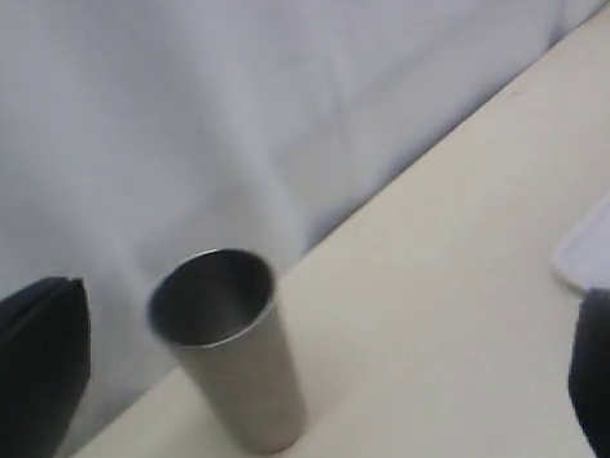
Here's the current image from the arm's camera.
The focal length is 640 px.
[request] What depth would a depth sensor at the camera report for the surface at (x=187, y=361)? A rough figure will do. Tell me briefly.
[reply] Roughly 16 inches from the viewpoint.
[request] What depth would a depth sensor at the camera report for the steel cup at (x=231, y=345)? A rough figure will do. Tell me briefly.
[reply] Roughly 16 inches from the viewpoint.
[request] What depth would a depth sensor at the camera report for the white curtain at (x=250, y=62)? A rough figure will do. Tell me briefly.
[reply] Roughly 21 inches from the viewpoint.
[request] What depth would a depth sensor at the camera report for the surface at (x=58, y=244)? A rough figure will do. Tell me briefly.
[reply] Roughly 18 inches from the viewpoint.
